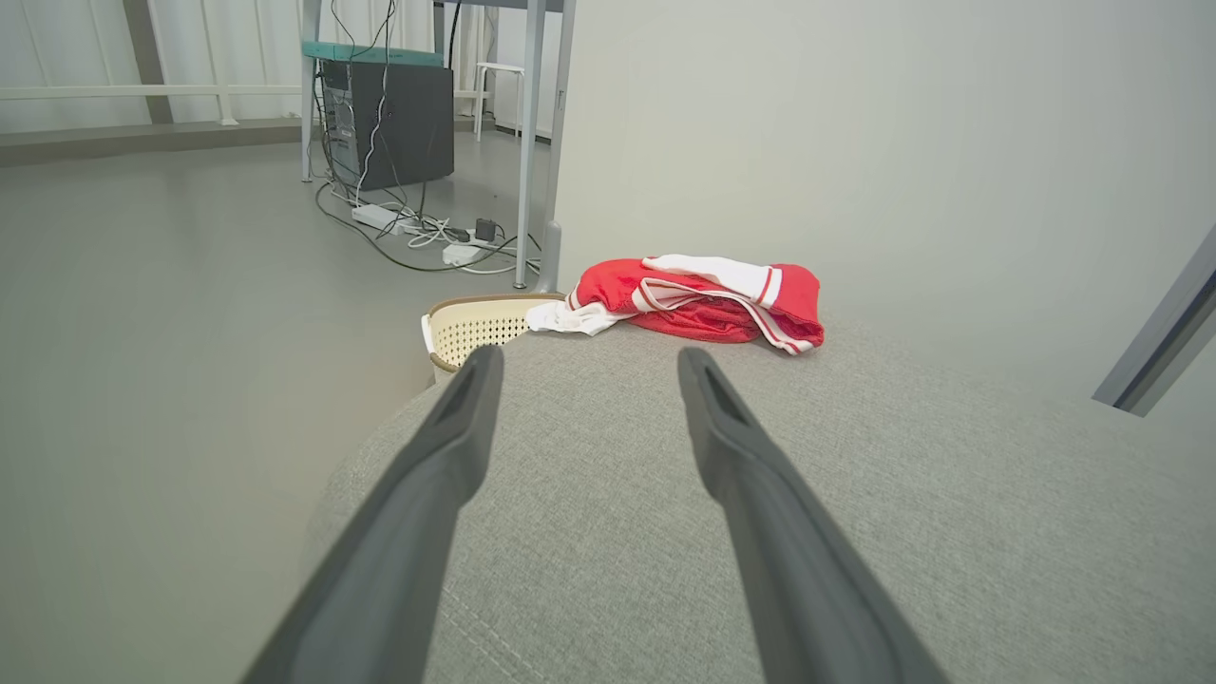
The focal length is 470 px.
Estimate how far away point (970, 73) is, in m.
0.591
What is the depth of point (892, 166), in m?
0.674
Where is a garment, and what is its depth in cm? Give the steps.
Position in the image: (698, 296)
Endpoints: (573, 289), (817, 311)
Size in the image = sqrt((817 - 573)**2 + (311 - 289)**2) = 245 px
Actual size ~ 21.2 cm
Depth = focal length * actual size / size in the image = 470 * 21.2 / 245 = 40.7 cm
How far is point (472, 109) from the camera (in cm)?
296.4
